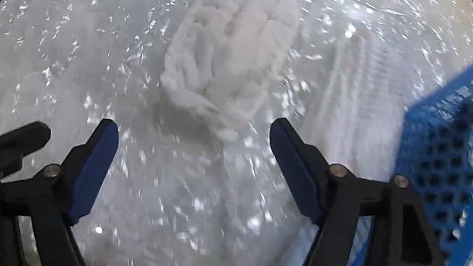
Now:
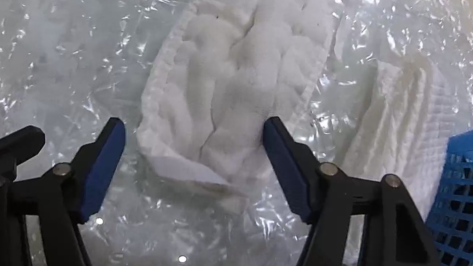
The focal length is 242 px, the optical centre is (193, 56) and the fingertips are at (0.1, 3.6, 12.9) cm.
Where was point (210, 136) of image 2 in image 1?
[210, 82]
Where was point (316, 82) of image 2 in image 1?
[287, 54]
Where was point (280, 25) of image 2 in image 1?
[260, 12]
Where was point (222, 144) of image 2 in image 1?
[218, 86]
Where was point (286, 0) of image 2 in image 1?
out of view
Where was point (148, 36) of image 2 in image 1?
[168, 21]
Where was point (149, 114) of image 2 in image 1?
[169, 67]
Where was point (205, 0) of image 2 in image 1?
out of view
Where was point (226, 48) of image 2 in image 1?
[222, 27]
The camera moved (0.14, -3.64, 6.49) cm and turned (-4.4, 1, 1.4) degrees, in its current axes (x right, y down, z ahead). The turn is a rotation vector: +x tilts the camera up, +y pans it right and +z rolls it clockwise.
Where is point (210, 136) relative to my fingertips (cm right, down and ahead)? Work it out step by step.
Match in image 1: (210, 82)
Lens distortion: small
Corrected for the turn = (210, 82) rotated by (4.4, -1, -1.4) degrees = (206, 63)
Disparity in y = 63 - 136 = -73 px
Pixels from centre = 63 - 56 = 7 px
Depth = (focal length * move down - pixels from centre * move ahead) / disparity = (242 * (-3.64) - 7 * 6.49) / (-73) = (-880.88 - 45.43) / (-73) = -926.31 / (-73) = 12.7 cm
Right of the camera ≈ 0.9 cm
Down from the camera ≈ 4.4 cm
From the fingertips = (right, down, depth) - fingertips = (0.9, 4.4, 12.7) - (0.1, 3.6, 12.9) = (0.8, 0.8, -0.2) cm
Between the fingers? yes
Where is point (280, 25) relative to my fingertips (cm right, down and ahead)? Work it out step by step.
Match in image 1: (260, 12)
Lens distortion: small
Corrected for the turn = (260, 12) rotated by (4.4, -1, -1.4) degrees = (255, -9)
Disparity in y = -9 - 25 = -34 px
Pixels from centre = -9 - 56 = -65 px
Depth = (focal length * move down - pixels from centre * move ahead) / disparity = (242 * (-3.64) - (-65) * 6.49) / (-34) = (-880.88 - (-421.85)) / (-34) = -459.03 / (-34) = 13.5 cm
Right of the camera ≈ 5.1 cm
Down from the camera ≈ -1.9 cm
From the fingertips = (right, down, depth) - fingertips = (5.1, -1.9, 13.5) - (0.1, 3.6, 12.9) = (5.0, -5.5, 0.6) cm
Between the fingers? no
